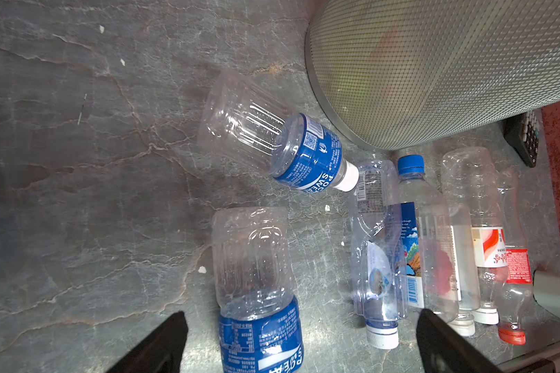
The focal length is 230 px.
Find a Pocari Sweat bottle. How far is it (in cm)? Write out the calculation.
Position in the image: (259, 319)
Edge pixels: (220, 307), (297, 300)
Size in pixels = sqrt((297 - 220)^2 + (307 - 300)^2) = 77 px
Actual size ≈ 5.8 cm
Depth = focal length * actual size / size in pixels = 230 * 5.8 / 77 = 17.3 cm
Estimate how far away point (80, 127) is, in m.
0.181
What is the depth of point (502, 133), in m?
0.485
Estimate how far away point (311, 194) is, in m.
0.264
